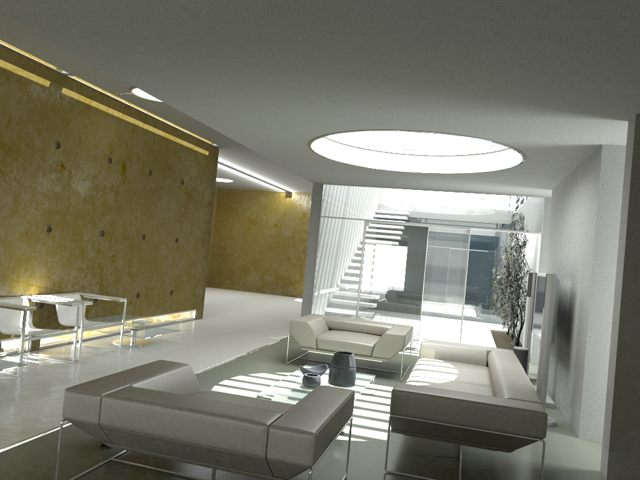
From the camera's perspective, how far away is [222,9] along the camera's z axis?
2.94 meters

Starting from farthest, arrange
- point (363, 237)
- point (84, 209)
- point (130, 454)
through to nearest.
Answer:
point (363, 237) → point (84, 209) → point (130, 454)

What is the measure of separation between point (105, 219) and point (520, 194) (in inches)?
250

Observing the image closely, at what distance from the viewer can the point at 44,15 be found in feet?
10.7

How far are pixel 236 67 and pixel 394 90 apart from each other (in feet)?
3.78

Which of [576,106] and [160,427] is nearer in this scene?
[160,427]

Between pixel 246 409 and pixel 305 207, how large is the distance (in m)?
14.6

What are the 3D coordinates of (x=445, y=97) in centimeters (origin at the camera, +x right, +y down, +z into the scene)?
(94, -106, 412)

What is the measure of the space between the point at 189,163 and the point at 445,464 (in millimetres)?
7112

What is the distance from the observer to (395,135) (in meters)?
6.75

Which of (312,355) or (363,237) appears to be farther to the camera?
(363,237)

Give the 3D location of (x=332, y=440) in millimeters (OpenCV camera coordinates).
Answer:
(69, 1133, 3126)

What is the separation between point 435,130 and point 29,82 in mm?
4450

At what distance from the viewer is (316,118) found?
16.9 feet

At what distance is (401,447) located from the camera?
14.3 ft

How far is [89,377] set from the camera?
5.56m

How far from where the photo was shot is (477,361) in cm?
603

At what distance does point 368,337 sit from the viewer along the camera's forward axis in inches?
285

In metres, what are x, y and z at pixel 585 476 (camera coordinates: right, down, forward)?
(1.96, 1.75, 4.09)

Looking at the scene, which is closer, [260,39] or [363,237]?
[260,39]

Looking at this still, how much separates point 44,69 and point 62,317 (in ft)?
9.40

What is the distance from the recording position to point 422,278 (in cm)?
935

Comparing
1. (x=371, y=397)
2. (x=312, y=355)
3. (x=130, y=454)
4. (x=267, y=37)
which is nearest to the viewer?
(x=267, y=37)
